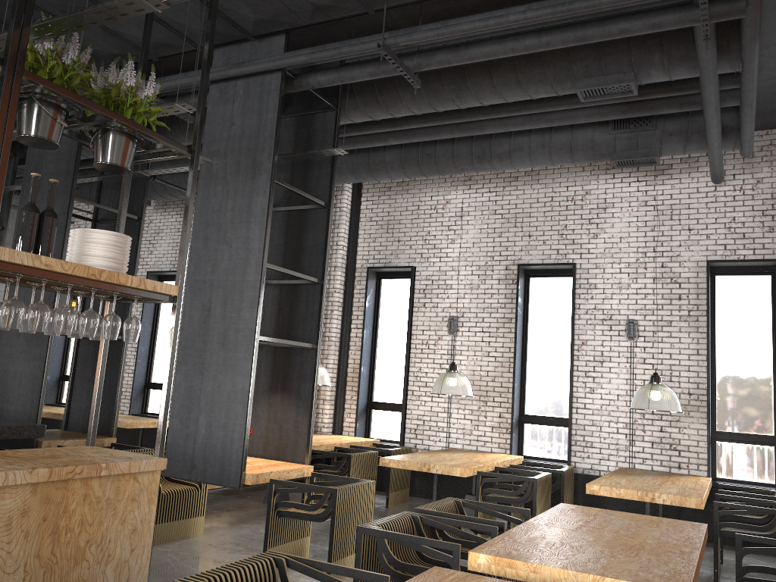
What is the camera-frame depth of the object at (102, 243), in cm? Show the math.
Edges: (68, 240), (131, 240)
True size across the view ~ 36.6 cm
Apparent size = 131 - 68 = 63 px
Focal length ~ 670 px
Distance from the camera = focal length * true size / apparent size = 670 * 36.6 / 63 = 389.2 cm
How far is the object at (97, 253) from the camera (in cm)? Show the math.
Edges: (66, 254), (129, 254)
True size across the view ~ 36.4 cm
Apparent size = 129 - 66 = 63 px
Distance from the camera = focal length * true size / apparent size = 670 * 36.4 / 63 = 387.1 cm
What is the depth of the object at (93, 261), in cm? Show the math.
Edges: (65, 260), (128, 261)
True size across the view ~ 36.5 cm
Apparent size = sqrt((128 - 65)**2 + (261 - 260)**2) = 63 px
Distance from the camera = focal length * true size / apparent size = 670 * 36.5 / 63 = 388.2 cm
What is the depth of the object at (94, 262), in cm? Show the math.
Edges: (67, 252), (128, 265)
True size across the view ~ 35.7 cm
Apparent size = sqrt((128 - 67)**2 + (265 - 252)**2) = 62 px
Distance from the camera = focal length * true size / apparent size = 670 * 35.7 / 62 = 385.8 cm
